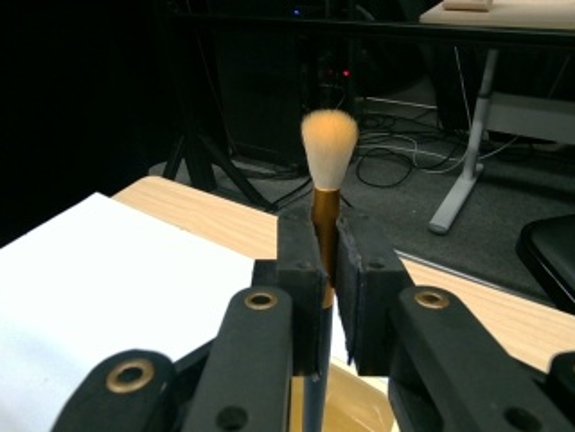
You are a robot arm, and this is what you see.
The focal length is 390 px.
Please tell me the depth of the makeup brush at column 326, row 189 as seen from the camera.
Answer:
10.0 centimetres from the camera.
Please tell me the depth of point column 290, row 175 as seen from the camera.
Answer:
184.8 centimetres from the camera.
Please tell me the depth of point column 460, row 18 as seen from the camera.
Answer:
105.4 centimetres from the camera.
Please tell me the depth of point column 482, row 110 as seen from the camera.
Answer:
143.2 centimetres from the camera.
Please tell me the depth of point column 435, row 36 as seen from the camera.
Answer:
95.5 centimetres from the camera.
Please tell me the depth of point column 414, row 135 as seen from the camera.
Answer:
203.6 centimetres from the camera.
